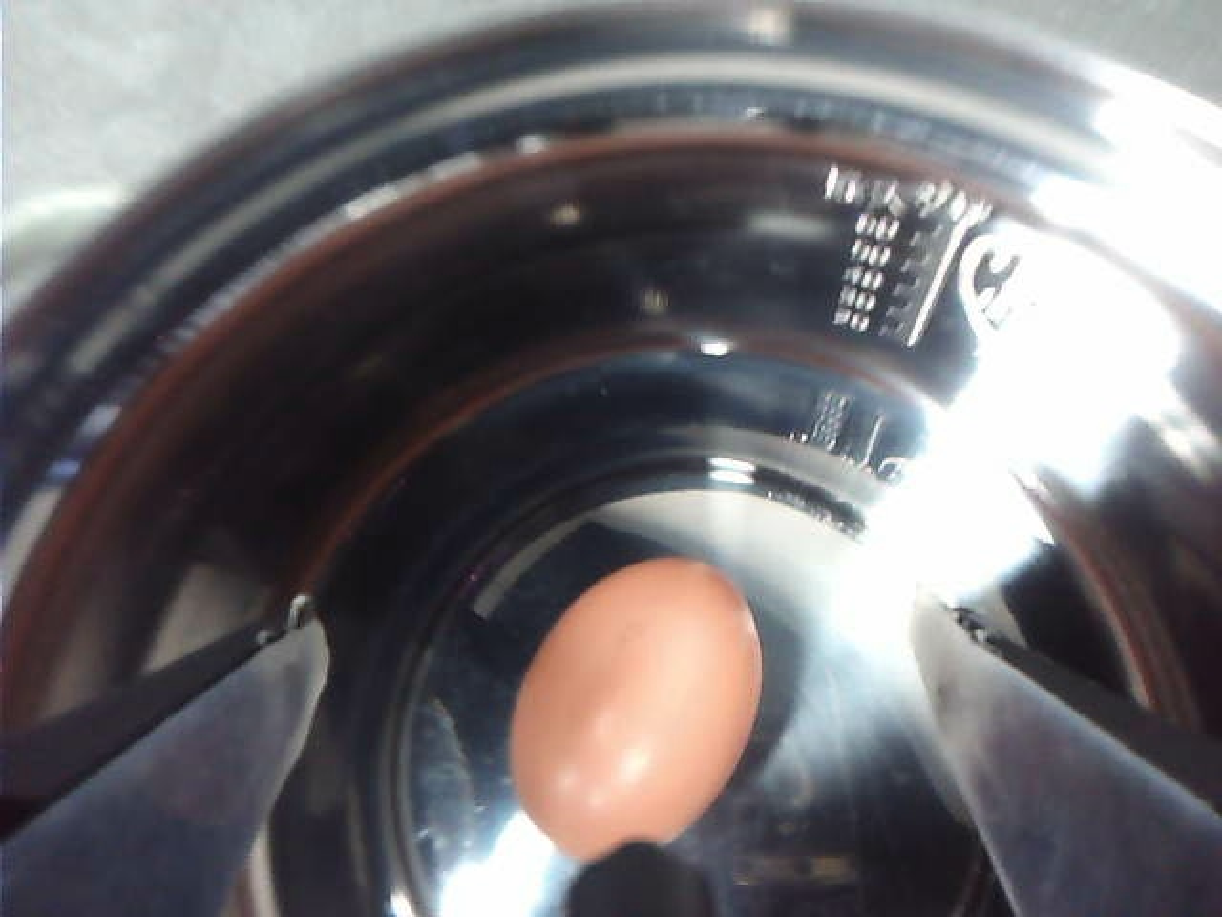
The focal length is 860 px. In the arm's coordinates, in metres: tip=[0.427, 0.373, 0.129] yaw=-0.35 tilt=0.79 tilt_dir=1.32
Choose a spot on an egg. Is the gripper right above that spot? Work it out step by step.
Egg: at (636, 702)
Spot straight below the gripper: (634, 646)
Error right in the picture ≈ 0.000 m
Error up in the picture ≈ -0.009 m
Picture right, in the arm's axes = (cos(yaw), sin(yaw)) = (cos(-0.35), sin(-0.35)) = (0.939, -0.343)
Picture up, in the arm's axes = (-sin(yaw), cos(yaw)) = (0.343, 0.939)
Move = error right × picture right + error up × picture up = 0.000 × (0.939, -0.343) + (-0.009) × (0.343, 0.939) = (-0.003, -0.008) m
Target = tip + move = (0.427, 0.373) + (-0.003, -0.008) = (0.424, 0.365) m
Length of the move = √((-0.003)² + (-0.008)²) = 0.009 m
Lined up (within 0.02 m)? 0.009 < 0.02, so yes
